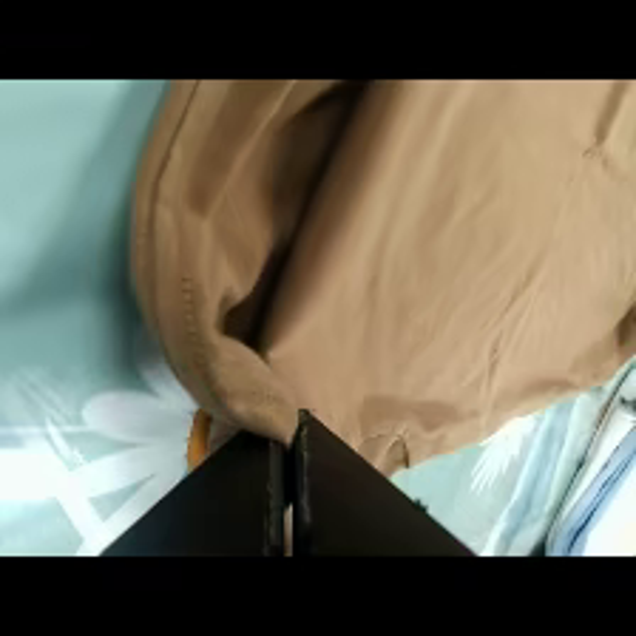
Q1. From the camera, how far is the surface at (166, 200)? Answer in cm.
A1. 16.0 centimeters

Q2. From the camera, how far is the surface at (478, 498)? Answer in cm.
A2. 48.6 centimeters

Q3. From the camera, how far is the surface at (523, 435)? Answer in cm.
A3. 51.3 centimeters

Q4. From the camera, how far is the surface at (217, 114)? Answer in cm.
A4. 16.6 centimeters

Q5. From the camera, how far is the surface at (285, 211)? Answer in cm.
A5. 20.2 centimeters

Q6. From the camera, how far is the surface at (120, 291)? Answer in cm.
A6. 16.6 centimeters

